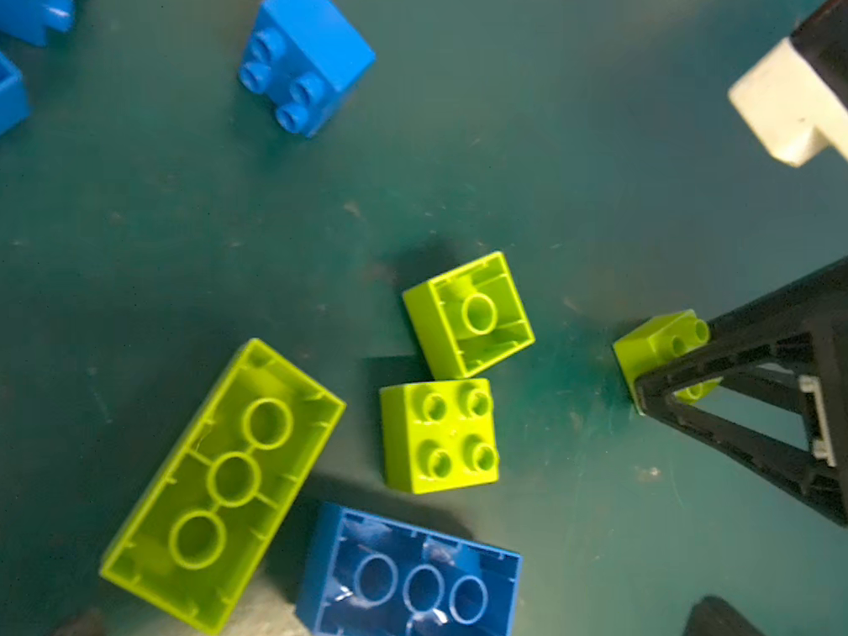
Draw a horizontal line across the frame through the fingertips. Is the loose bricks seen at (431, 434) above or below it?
Above
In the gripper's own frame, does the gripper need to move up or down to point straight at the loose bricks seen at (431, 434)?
Down
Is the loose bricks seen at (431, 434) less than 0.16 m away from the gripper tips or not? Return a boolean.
True
